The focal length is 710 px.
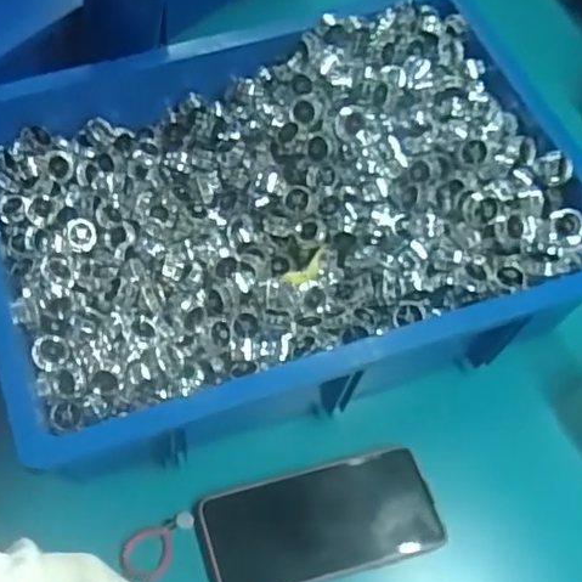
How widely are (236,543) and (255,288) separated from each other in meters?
0.189

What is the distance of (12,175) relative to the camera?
1.855 feet

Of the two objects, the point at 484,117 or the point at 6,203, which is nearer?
the point at 6,203

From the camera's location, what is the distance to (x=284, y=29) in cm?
63.7

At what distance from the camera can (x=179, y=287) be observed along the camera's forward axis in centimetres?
50.6

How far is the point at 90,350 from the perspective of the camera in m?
0.461

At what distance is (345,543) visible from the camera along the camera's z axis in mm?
502

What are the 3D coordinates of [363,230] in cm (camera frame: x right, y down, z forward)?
(5.5, -4.6, 58.6)

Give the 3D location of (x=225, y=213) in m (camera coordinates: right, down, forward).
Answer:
(-0.058, -0.064, 0.607)

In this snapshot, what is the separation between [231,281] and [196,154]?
0.508 ft

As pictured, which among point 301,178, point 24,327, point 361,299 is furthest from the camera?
point 301,178

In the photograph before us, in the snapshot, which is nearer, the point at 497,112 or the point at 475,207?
the point at 475,207

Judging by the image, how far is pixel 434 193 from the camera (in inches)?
23.26

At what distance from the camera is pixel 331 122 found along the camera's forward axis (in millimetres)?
600

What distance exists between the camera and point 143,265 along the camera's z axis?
0.510 m

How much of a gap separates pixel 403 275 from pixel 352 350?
10.1 cm

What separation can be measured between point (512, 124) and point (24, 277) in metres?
0.414

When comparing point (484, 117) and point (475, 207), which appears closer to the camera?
point (475, 207)

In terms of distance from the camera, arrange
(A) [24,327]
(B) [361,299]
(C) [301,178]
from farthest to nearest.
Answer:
(C) [301,178] > (B) [361,299] > (A) [24,327]

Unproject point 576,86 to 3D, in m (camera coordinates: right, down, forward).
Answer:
(0.296, -0.211, 0.830)

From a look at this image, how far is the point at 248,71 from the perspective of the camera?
0.639 meters

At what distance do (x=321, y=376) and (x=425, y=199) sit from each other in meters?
0.188

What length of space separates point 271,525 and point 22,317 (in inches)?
9.26
